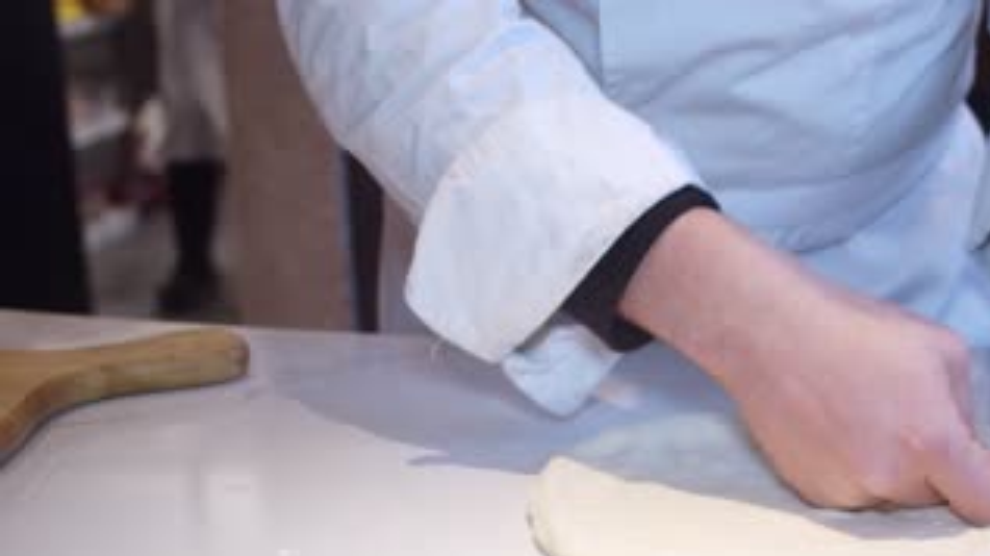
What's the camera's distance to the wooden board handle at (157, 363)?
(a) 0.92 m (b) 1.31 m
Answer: b
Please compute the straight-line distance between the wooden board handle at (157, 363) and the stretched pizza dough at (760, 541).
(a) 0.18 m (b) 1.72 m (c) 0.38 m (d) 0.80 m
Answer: c
